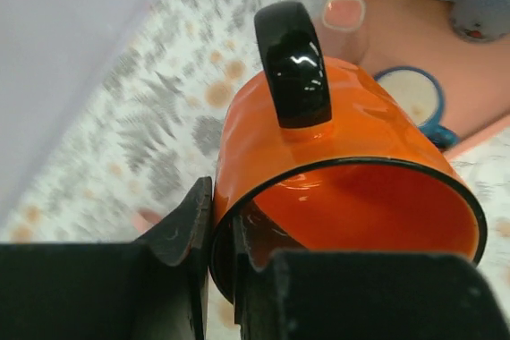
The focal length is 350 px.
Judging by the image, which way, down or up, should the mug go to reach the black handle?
Up.

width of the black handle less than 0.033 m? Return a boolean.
True

